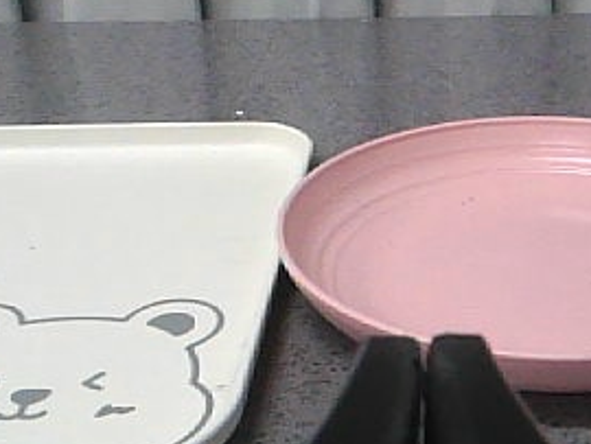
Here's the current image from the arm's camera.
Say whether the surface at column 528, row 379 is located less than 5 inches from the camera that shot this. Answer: Nope.
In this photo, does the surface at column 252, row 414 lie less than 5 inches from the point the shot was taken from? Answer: Nope.
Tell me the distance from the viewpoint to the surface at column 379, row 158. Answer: 18.0 inches.
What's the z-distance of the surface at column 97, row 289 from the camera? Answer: 16.3 inches.
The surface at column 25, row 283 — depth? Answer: 16.6 inches.
